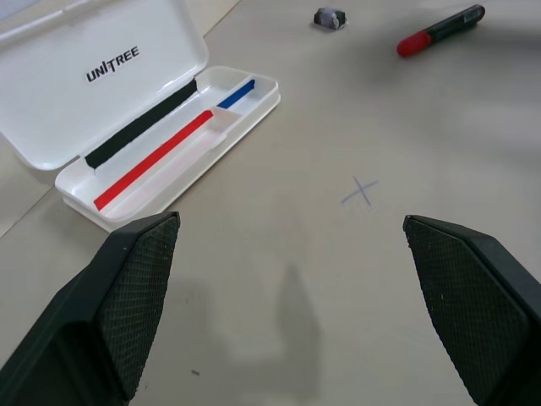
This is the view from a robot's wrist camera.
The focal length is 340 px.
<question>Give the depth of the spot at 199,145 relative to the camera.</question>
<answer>~0.31 m</answer>
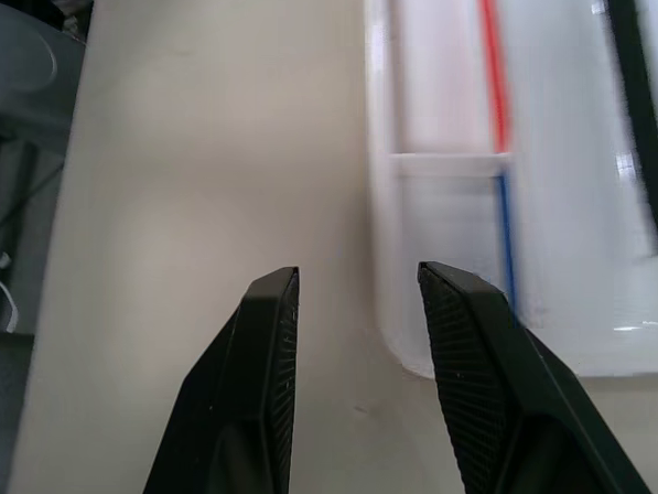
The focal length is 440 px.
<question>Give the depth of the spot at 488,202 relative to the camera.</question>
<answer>~0.16 m</answer>
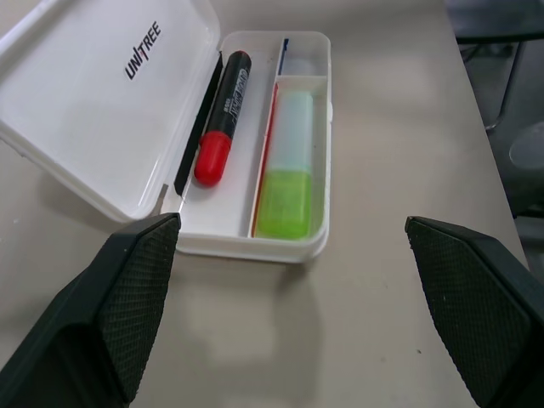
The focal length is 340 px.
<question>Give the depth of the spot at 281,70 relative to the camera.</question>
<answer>~0.25 m</answer>
